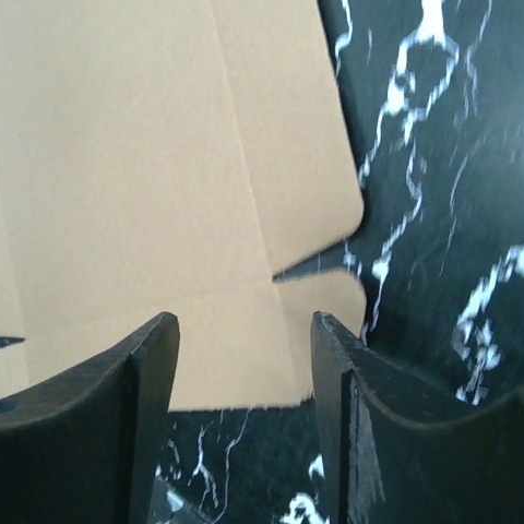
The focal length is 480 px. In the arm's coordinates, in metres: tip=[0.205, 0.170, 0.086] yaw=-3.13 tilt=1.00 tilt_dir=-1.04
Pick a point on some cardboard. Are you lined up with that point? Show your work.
Cardboard: pixel (154, 171)
Where the gripper would land if it went straight down: (348, 299)
Offset right in the image ≈ -0.122 m
Offset up in the image ≈ 0.065 m
Image right, in the arm's axes = (cos(yaw), sin(yaw)) = (cos(-3.13), sin(-3.13)) = (-1.000, -0.012)
Image up, in the arm's axes = (-sin(yaw), cos(yaw)) = (0.012, -1.000)
Move = offset right × image right + offset up × image up = -0.122 × (-1.000, -0.012) + 0.065 × (0.012, -1.000) = (0.123, -0.064) m
Target = tip + move = (0.205, 0.170) + (0.123, -0.064) = (0.328, 0.106) m
Length of the move = √(0.123² + (-0.064)²) = 0.139 m
Lined up (within 0.02 m)? 0.139 ≥ 0.02, so no
